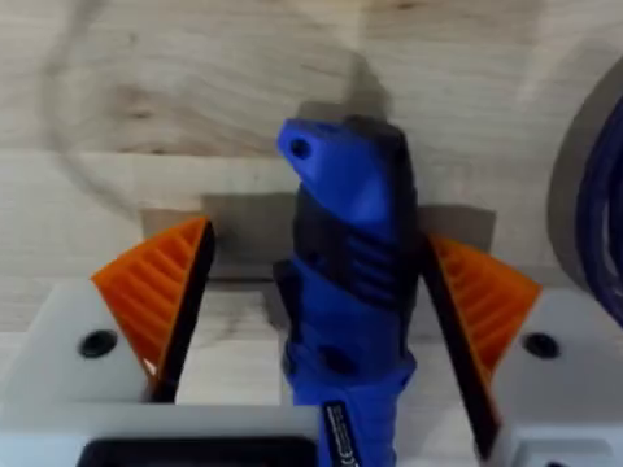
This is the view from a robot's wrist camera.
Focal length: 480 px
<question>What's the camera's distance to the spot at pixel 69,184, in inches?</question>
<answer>Its depth is about 7.6 inches.</answer>
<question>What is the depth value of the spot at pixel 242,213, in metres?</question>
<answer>About 0.198 metres.</answer>
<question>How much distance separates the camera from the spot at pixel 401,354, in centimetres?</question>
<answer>Its depth is about 19.4 centimetres.</answer>
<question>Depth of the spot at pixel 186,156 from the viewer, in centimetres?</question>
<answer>Roughly 18.7 centimetres from the viewpoint.</answer>
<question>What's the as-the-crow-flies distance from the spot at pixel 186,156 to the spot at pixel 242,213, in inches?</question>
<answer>About 1.3 inches.</answer>
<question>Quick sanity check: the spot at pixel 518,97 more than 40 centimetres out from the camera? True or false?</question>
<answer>False.</answer>
